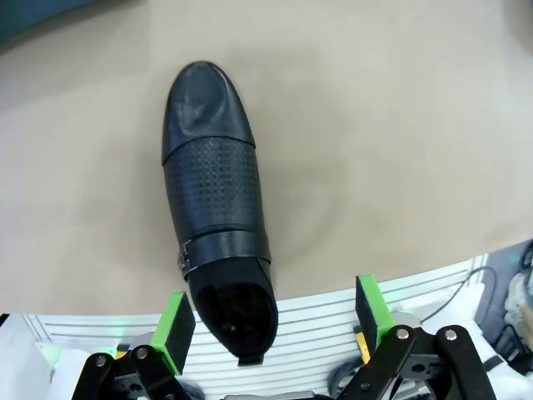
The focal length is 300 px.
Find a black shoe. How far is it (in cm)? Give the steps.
Position in the image: (210, 162)
Edges: (173, 220), (262, 207)
Span in pixels = √((262 − 173)² + (220 − 207)²) = 90 px
Real span ≈ 7.4 cm
Distance = focal length × real span ÷ span in pixels = 300 × 7.4 ÷ 90 = 24.7 cm
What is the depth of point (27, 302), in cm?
31.7
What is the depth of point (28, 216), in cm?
27.4
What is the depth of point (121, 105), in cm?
25.0
